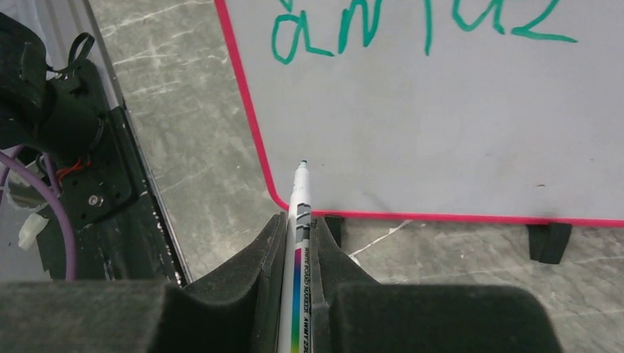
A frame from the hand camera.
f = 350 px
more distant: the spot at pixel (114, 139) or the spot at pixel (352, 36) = the spot at pixel (114, 139)
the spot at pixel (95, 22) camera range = 440 mm
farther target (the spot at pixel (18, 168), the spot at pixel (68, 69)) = the spot at pixel (68, 69)
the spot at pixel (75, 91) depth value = 391 mm
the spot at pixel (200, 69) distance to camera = 378 mm
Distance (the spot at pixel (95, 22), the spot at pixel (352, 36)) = 407 mm
